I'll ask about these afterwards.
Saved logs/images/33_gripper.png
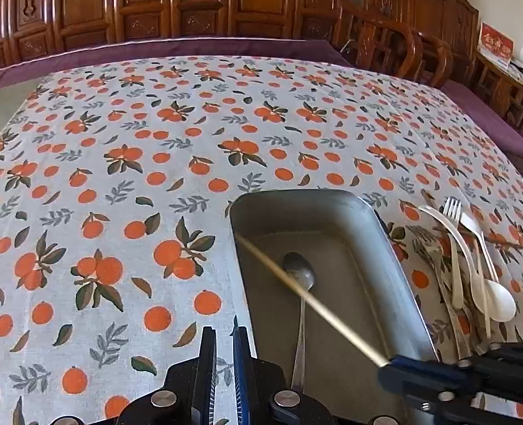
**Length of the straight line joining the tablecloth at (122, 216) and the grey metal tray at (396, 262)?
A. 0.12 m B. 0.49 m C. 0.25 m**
C

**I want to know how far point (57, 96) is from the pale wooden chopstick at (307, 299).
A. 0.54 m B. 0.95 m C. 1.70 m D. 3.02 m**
A

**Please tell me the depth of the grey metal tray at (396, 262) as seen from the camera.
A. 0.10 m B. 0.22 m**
B

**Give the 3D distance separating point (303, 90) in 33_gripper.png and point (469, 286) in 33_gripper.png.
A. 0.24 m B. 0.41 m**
B

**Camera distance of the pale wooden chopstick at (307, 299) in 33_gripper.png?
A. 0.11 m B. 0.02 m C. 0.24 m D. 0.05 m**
C

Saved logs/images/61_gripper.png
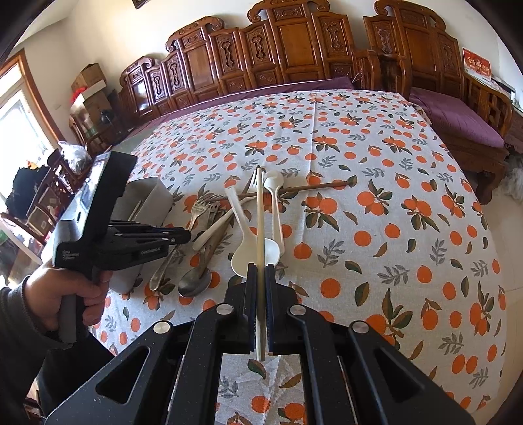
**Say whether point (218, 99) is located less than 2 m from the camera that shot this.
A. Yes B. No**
A

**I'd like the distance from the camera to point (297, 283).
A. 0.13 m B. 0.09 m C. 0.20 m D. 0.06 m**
C

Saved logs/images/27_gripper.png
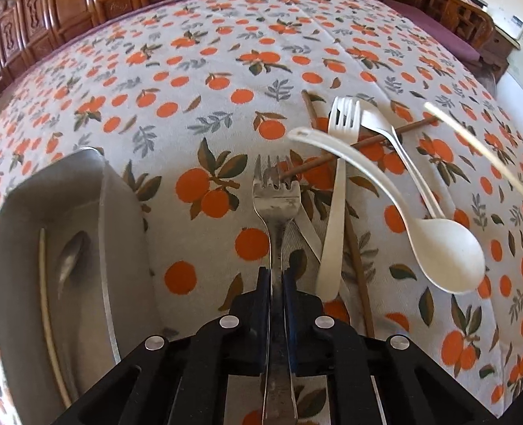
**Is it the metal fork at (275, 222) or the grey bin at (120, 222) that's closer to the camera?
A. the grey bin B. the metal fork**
A

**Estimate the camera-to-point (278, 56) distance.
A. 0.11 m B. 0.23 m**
B

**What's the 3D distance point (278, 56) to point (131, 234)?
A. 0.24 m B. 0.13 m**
A

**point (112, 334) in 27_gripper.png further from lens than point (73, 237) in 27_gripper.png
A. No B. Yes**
A

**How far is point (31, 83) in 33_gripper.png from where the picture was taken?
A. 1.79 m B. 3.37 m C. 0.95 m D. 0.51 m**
D

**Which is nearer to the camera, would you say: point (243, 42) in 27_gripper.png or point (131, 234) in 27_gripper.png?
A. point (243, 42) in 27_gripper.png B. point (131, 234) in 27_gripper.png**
B

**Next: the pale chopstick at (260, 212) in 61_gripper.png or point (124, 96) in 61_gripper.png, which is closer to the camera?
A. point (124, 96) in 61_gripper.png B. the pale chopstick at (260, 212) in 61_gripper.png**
B

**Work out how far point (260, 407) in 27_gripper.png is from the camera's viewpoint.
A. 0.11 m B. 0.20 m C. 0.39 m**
A

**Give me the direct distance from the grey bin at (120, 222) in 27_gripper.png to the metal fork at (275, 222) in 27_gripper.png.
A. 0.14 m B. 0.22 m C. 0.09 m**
C

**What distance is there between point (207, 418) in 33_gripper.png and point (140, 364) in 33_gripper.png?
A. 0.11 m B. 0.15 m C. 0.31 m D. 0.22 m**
B

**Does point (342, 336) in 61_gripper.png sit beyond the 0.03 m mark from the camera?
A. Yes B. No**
A

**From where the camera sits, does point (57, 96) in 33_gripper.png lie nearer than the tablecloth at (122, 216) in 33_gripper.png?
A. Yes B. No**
B

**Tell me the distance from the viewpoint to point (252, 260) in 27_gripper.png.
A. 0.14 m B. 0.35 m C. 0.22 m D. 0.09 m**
A

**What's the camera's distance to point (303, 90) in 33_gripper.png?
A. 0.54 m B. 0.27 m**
A

